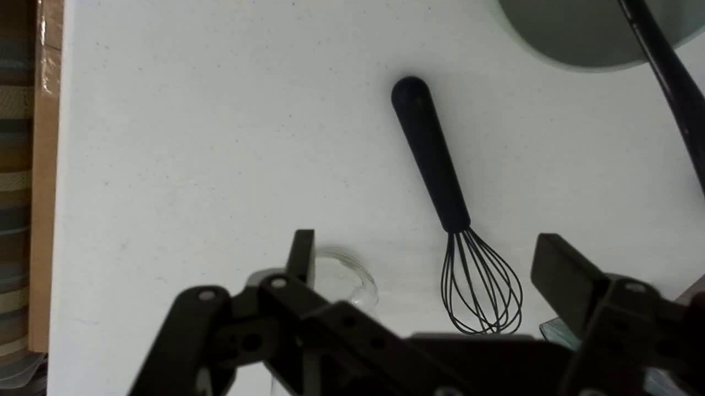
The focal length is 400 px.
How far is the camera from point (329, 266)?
1.103 feet

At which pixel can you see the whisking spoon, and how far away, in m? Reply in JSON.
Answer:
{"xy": [432, 159], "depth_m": 0.276}

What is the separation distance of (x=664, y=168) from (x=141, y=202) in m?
0.413

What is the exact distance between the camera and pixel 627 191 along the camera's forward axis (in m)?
0.346

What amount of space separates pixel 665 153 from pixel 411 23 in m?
0.248

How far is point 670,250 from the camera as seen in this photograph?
1.318ft

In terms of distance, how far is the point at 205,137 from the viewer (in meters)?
0.259

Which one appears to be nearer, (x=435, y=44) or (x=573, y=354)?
(x=573, y=354)

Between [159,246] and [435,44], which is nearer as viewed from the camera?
[435,44]

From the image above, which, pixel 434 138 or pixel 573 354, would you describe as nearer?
pixel 573 354

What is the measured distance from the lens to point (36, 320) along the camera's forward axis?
0.376 m

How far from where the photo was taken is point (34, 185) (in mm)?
305

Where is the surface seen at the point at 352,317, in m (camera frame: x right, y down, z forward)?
(0.000, 0.027, 0.093)

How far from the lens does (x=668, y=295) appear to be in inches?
17.53

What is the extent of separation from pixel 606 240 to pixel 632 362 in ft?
1.150

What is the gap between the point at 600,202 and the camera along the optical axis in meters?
0.349

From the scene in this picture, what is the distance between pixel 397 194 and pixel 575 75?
0.146 m

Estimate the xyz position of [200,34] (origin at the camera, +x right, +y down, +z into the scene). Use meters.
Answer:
(-0.085, -0.093, 0.226)
